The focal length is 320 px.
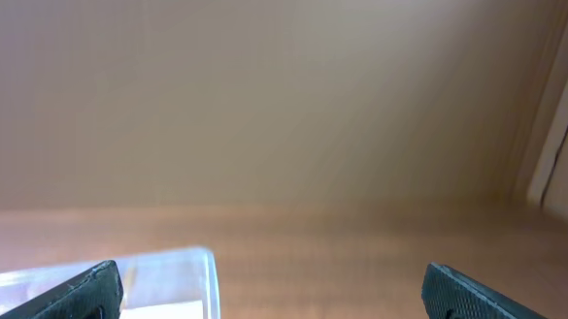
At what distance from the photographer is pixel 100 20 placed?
0.530 meters

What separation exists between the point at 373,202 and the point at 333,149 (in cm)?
14.3

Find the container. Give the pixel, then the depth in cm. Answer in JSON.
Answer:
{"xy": [182, 272], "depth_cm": 33.3}

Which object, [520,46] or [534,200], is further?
[534,200]

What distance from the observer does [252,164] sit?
62.3 cm

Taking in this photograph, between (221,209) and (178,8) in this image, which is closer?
(178,8)

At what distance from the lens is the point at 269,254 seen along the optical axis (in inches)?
18.97

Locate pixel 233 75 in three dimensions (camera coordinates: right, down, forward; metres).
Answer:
(-0.091, -0.152, 0.568)

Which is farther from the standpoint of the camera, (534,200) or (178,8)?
(534,200)

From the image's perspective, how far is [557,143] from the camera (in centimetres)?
59.9

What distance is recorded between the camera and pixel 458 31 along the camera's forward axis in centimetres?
56.0

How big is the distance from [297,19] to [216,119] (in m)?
0.230

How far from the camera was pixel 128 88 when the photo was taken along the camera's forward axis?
22.33 inches

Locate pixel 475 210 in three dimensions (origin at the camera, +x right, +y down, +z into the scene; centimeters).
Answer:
(36.9, 10.0, 60.7)

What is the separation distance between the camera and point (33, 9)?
52.0 centimetres

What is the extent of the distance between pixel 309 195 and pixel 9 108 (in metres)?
0.587

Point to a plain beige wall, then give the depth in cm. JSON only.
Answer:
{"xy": [265, 85], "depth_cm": 57.6}

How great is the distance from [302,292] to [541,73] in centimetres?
59.5

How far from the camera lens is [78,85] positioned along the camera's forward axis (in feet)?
1.842
